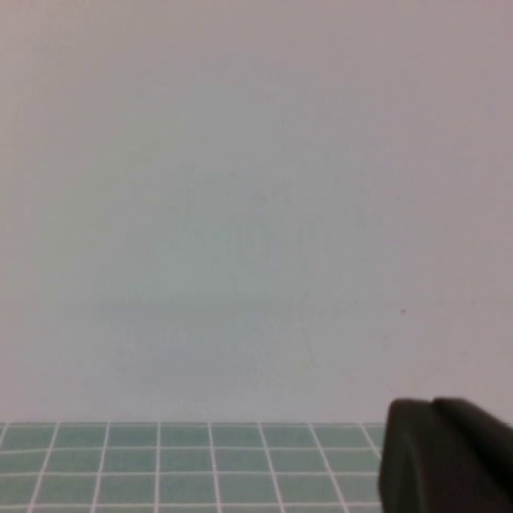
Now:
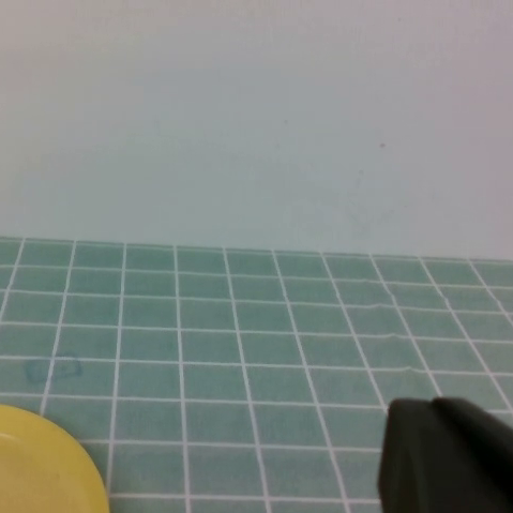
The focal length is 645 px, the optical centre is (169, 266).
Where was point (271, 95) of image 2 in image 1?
[288, 268]
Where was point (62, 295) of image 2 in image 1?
[96, 475]
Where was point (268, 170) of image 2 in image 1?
[294, 340]
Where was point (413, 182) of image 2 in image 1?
[441, 344]
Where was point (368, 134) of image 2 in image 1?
[387, 299]
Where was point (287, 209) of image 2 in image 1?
[318, 378]
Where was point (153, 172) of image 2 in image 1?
[183, 348]
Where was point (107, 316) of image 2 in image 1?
[143, 494]
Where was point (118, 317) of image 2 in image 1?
[154, 495]
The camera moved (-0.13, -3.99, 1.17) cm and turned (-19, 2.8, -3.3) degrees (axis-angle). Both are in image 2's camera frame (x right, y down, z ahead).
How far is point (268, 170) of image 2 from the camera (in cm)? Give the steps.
Match in image 1: (294, 340)
Lens distortion: small
Without the rotation = (294, 340) rotated by (19, -2.8, 3.3) degrees = (265, 130)
Parallax in y = 130 - 170 = -40 px
Pixels from centre = 130 - 266 = -136 px
Depth = (focal length * move down - pixels from centre * move ahead) / parallax = (645 * (-3.99) - (-136) * 1.17) / (-40) = (-2573.55 - (-159.12)) / (-40) = -2414.43 / (-40) = 60.4 cm
